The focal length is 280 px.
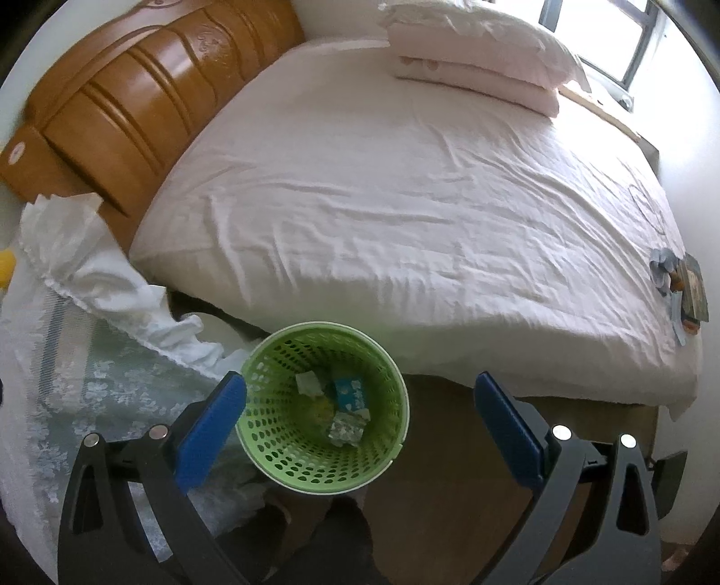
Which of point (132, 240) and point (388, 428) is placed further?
point (132, 240)

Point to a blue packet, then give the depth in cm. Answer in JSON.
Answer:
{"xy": [349, 392], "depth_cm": 59.8}

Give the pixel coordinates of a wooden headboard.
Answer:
[135,103]

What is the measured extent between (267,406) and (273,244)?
0.311 m

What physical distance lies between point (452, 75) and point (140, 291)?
103.6 centimetres

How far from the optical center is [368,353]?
0.434 metres

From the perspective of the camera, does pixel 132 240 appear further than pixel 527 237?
Yes

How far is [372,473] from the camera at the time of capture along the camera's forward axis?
1.118 ft

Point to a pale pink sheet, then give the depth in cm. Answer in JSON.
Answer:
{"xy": [405, 189], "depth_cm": 55.0}

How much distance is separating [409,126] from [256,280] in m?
0.556

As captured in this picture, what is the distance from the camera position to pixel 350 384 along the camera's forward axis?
60.4 cm

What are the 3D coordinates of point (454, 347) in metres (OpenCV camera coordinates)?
(0.167, 0.088, 0.463)

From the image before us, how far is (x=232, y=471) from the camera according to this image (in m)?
0.571

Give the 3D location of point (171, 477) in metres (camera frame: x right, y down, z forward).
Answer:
(-0.050, 0.048, 0.049)

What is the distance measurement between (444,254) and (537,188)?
1.167 feet

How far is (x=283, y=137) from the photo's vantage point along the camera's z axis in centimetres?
63.9

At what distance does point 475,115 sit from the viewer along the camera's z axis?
666mm

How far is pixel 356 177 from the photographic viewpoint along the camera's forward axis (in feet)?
1.866

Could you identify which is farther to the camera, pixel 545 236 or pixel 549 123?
pixel 549 123

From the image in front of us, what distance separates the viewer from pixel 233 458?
51.8cm
